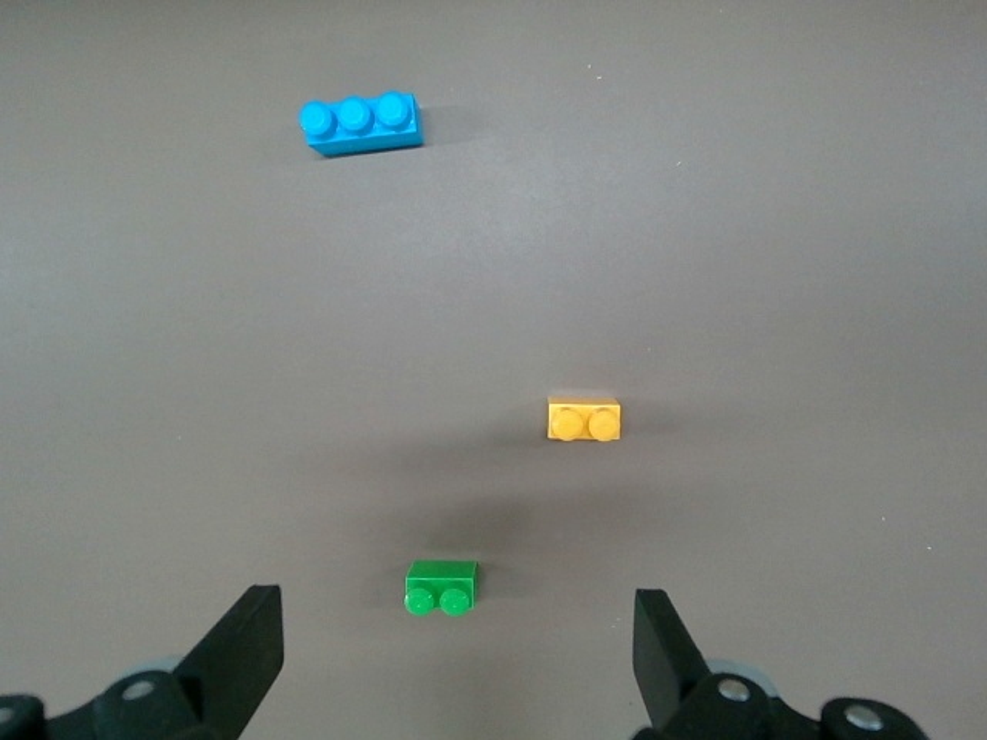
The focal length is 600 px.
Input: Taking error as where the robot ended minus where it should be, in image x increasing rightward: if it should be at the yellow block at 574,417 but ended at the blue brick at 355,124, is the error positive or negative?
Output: negative
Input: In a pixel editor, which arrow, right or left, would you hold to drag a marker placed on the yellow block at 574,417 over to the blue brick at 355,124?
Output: left
